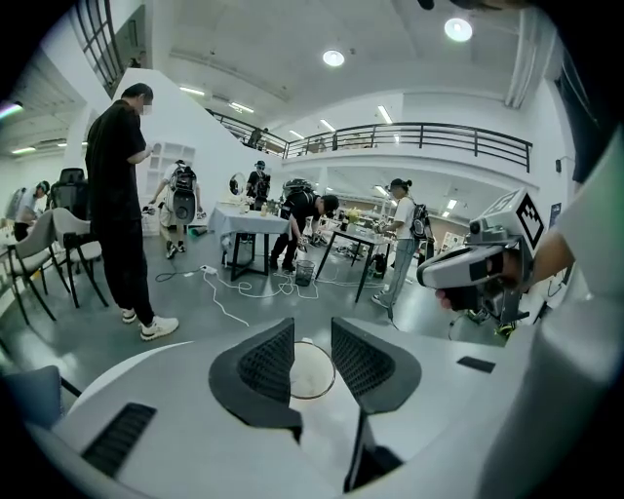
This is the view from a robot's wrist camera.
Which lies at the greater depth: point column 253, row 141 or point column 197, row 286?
point column 253, row 141

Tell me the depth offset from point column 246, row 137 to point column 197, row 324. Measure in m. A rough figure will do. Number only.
-4.6

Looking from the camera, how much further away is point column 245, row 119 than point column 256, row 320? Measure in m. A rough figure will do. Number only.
5.9

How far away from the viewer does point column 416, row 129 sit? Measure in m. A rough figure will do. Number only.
3.2

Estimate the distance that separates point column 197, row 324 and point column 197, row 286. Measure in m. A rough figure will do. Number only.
0.7

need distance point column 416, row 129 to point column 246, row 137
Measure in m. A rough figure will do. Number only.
7.0

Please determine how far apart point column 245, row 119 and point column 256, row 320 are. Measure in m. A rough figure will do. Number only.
11.4

